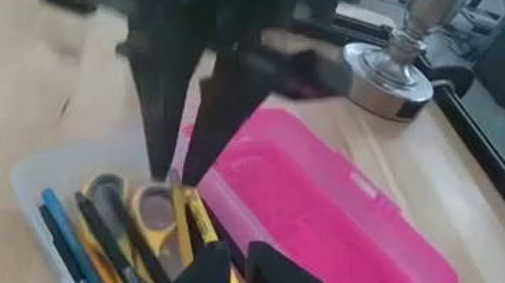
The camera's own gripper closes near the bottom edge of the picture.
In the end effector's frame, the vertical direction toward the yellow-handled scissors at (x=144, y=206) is down.
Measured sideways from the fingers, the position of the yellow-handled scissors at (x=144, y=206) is 4.6 centimeters to the left.
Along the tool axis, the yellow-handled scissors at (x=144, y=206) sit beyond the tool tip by 21.0 centimeters.
